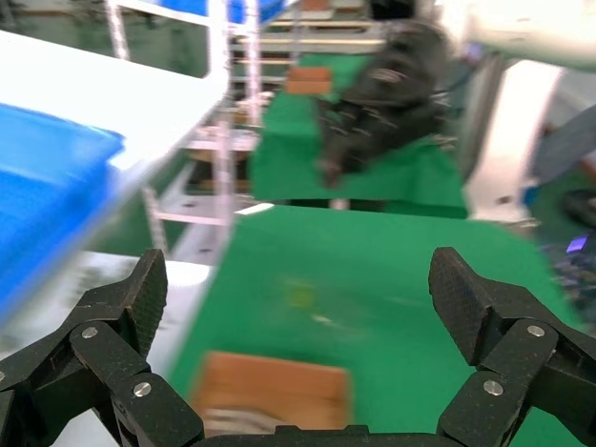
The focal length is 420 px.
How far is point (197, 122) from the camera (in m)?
0.641
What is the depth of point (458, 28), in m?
0.518
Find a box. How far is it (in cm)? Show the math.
Position in the image: (271, 391)
Opposite edges: (192, 394), (350, 387)
Apparent size = √((350 - 192)² + (394 - 387)²) = 158 px
Real size ≈ 19.7 cm
Depth = focal length × real size / apparent size = 420 × 19.7 / 158 = 52.4 cm
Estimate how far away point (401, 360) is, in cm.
60.8
